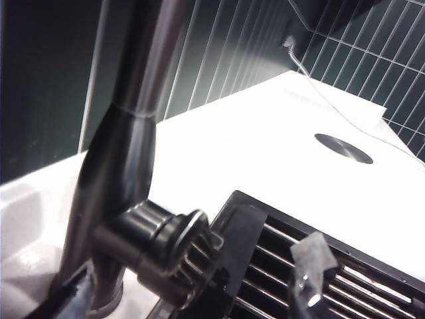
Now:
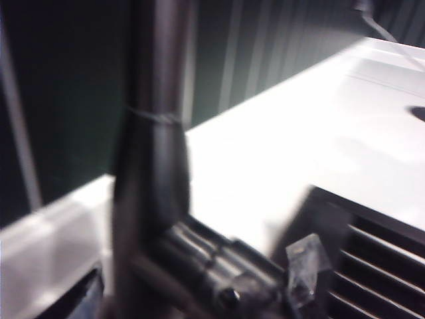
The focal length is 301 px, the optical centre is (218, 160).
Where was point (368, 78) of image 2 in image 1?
[288, 104]
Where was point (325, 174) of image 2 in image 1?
[246, 180]
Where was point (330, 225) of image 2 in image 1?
[246, 220]
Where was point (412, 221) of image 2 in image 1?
[309, 222]
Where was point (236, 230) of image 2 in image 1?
hidden
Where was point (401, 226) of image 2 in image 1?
[300, 225]
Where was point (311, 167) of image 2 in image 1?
[235, 173]
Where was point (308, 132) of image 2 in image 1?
[235, 143]
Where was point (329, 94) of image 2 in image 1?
[255, 113]
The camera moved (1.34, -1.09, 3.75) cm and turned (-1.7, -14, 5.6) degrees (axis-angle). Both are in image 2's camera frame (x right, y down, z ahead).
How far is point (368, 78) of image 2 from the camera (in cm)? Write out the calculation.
Match in image 1: (288, 104)
Lens distortion: small
Without the rotation = (288, 104) rotated by (1.7, 14, -5.6) degrees = (365, 78)
Parallax in x = 365 - 368 = -3 px, too small to triangulate
Depth ≈ 89.0 cm
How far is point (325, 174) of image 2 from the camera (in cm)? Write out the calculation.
Match in image 1: (246, 180)
Lens distortion: small
Without the rotation = (246, 180) rotated by (1.7, 14, -5.6) degrees = (325, 165)
Parallax in y = 165 - 174 = -9 px, too small to triangulate
Depth ≈ 38.2 cm
